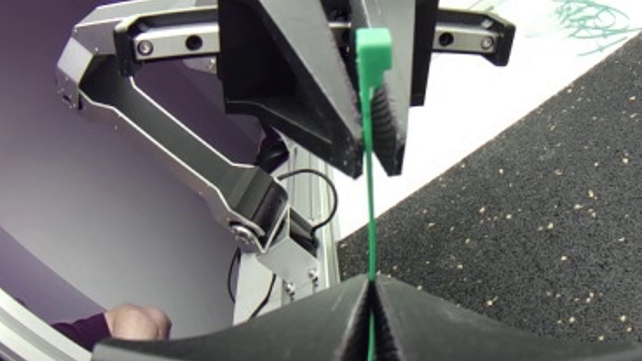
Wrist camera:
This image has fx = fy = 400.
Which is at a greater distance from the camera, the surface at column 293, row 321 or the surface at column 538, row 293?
The surface at column 538, row 293
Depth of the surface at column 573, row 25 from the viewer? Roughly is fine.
Roughly 19 inches
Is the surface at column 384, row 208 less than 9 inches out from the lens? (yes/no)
No
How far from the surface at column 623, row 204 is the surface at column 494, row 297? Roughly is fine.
Roughly 6 inches
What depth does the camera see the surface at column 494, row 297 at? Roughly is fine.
Roughly 12 inches
